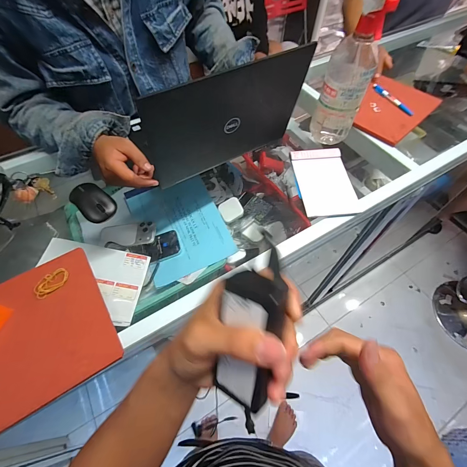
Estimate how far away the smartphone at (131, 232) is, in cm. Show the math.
Edge pixels: (100, 239), (156, 232)
Real span across the line of sight ≈ 14.7 cm
Span in the image = sqrt((156 - 100)^2 + (239 - 232)^2) = 56 px
Focal length ≈ 260 px
Depth = focal length * real span / span in the image = 260 * 14.7 / 56 = 68.2 cm
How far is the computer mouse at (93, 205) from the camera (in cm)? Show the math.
Edge pixels: (78, 185), (109, 219)
Real span across the line of sight ≈ 8.6 cm
Span in the image = sqrt((109 - 78)^2 + (219 - 185)^2) = 46 px
Depth = focal length * real span / span in the image = 260 * 8.6 / 46 = 48.6 cm
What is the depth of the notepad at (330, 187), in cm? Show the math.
Edge pixels: (315, 149), (334, 217)
Real span across the line of sight ≈ 14.4 cm
Span in the image = sqrt((334 - 315)^2 + (217 - 149)^2) = 71 px
Depth = focal length * real span / span in the image = 260 * 14.4 / 71 = 52.7 cm
